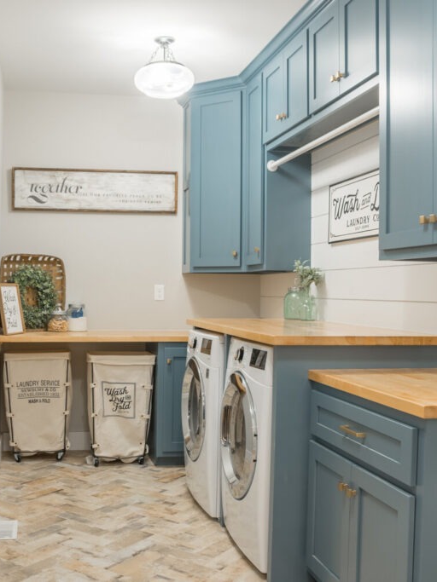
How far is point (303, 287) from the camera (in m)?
3.400
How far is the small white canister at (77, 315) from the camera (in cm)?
425.0
